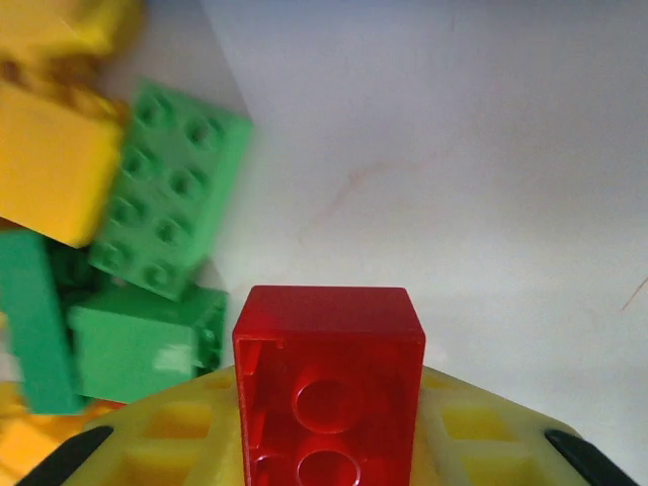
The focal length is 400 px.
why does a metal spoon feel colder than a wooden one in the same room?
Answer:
metal conducts heat away from your hand faster than wood does.
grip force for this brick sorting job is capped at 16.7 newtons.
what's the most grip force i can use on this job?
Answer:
the grip force is capped at 16.7 newtons.
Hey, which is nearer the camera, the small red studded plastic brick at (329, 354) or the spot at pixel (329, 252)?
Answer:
small red studded plastic brick at (329, 354)
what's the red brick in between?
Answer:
the gripper's yellow fingers
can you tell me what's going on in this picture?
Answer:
a gripper with yellow fingers is holding a red toy brick with its hollow underside showing. a pile of green and yellow-orange bricks sits off to the left. the rest of the view is a mostly bare, pale surface.
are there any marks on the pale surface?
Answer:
yes, it has some faint reddish smudges and a thin reddish scratch-like line near the right side.
